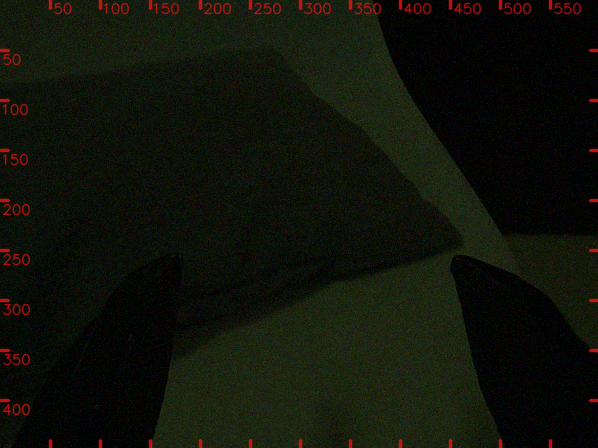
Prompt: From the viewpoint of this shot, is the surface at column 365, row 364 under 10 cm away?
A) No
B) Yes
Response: A)

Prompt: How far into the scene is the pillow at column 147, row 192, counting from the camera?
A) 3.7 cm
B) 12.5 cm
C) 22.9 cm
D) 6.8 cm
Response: C)

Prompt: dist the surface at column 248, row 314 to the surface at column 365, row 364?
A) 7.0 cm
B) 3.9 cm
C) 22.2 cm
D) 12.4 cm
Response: A)

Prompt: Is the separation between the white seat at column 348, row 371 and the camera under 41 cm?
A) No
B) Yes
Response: B)

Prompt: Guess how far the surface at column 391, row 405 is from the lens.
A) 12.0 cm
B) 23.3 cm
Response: B)

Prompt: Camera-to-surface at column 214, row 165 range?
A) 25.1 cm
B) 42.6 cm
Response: A)

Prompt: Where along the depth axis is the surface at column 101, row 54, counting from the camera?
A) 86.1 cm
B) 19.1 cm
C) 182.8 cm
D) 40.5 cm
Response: D)

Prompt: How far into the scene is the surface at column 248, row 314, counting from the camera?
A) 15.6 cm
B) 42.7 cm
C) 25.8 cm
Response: C)

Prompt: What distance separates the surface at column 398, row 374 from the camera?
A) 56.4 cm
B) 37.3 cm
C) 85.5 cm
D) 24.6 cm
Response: D)

